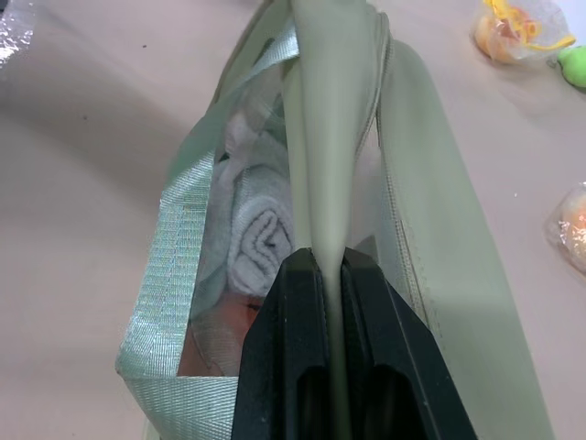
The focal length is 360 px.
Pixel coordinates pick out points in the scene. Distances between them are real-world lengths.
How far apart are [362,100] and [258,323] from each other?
77 mm

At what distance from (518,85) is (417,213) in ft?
1.68

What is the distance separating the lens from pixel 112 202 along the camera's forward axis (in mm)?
245

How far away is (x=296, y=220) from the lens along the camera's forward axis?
103 millimetres

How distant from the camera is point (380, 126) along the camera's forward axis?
128 mm

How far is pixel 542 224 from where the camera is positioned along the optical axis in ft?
1.24

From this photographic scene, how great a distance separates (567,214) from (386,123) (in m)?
0.37

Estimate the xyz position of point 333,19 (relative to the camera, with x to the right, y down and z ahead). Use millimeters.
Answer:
(14, -68, 121)

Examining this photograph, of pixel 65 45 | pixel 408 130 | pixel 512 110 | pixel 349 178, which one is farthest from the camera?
pixel 512 110

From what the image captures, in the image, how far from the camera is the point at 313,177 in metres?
0.10

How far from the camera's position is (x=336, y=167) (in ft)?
0.32

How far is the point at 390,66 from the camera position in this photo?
0.437ft

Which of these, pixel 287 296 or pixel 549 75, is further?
pixel 549 75

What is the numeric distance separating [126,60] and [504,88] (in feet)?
1.56

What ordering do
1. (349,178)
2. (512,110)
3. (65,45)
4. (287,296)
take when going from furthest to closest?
(512,110)
(65,45)
(349,178)
(287,296)

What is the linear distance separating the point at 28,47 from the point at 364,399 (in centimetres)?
36.4

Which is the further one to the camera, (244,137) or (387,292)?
(244,137)

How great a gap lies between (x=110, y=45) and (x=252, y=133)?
0.24 meters

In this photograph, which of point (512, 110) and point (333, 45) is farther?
point (512, 110)

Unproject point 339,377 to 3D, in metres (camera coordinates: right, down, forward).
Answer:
(0.010, 0.031, 0.071)

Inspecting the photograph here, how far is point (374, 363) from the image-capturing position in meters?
0.06

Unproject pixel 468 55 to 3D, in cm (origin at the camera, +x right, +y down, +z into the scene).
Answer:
(24.7, -23.2, 49.8)

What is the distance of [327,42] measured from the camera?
115 mm
